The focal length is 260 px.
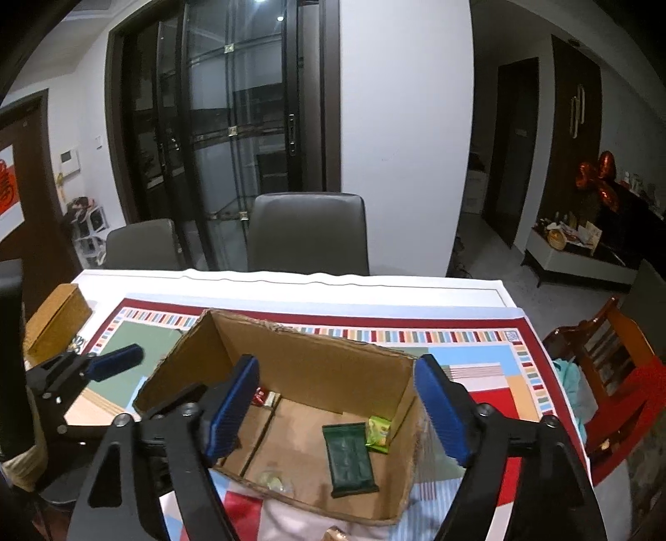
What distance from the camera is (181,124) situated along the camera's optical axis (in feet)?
3.485

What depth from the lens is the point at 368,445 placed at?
0.258m

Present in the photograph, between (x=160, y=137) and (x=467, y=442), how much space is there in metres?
1.883

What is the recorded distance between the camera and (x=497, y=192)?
255.3cm

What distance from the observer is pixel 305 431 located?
29.2cm

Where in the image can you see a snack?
(335, 534)

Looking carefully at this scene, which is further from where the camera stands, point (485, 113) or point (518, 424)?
point (485, 113)

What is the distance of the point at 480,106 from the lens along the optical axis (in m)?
2.301

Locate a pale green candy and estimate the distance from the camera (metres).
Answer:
[272,481], 0.234 metres

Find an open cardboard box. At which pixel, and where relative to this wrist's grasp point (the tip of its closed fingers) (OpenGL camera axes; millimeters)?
(316, 362), offset (-22, -42, -128)

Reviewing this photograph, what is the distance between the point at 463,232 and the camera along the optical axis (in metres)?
2.534

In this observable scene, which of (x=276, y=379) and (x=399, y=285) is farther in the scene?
(x=399, y=285)

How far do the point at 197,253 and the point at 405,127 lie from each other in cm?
159.7

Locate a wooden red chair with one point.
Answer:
[616, 366]

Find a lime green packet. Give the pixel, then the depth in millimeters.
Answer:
[378,433], 270 millimeters

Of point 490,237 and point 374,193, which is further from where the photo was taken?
point 490,237

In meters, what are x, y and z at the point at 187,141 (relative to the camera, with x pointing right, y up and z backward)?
(-0.869, 0.847, -1.139)

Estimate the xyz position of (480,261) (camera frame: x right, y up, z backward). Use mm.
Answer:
(1287, 221, -2035)

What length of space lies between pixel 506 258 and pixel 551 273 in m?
0.505

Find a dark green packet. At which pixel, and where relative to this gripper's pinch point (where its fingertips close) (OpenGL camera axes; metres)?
(349, 458), offset (0.013, -0.160, -0.118)

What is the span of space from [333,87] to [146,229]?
0.934 metres

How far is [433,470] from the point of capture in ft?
0.794

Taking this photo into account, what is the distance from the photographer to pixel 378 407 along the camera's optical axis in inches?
10.90
